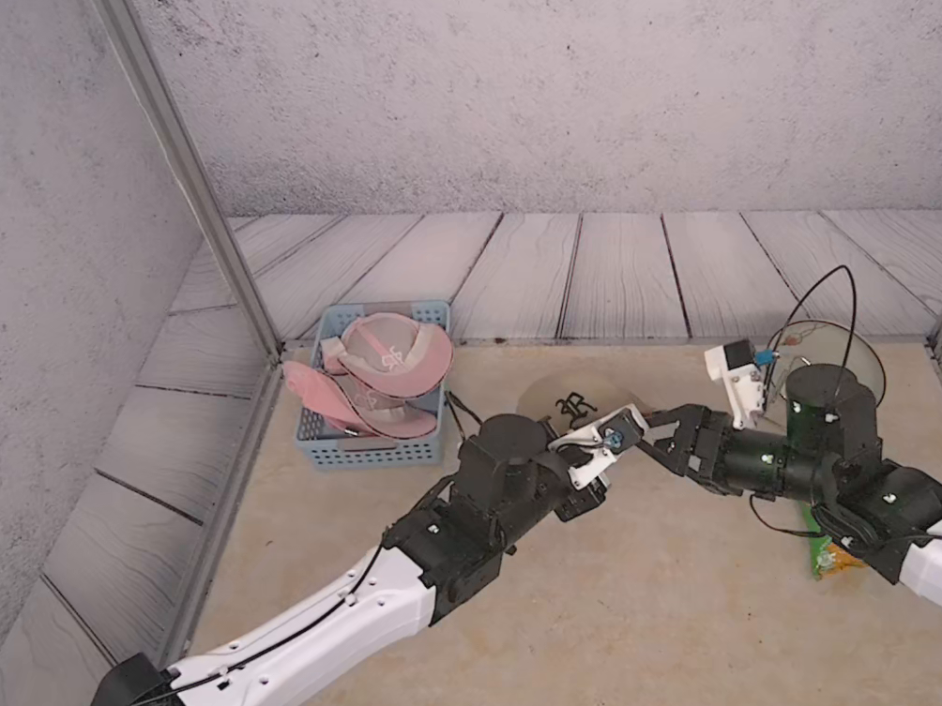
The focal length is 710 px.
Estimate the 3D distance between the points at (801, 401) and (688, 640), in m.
0.45
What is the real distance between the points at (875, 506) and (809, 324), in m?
0.51
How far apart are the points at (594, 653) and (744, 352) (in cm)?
44.2
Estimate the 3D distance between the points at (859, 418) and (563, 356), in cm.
71.1
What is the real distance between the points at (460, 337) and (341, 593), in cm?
79.6
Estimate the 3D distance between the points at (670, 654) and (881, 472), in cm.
41.2
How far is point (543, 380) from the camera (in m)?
0.92
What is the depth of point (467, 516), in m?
0.60
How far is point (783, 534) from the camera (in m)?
0.65
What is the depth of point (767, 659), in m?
0.88
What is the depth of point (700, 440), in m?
0.64
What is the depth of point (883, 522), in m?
0.54
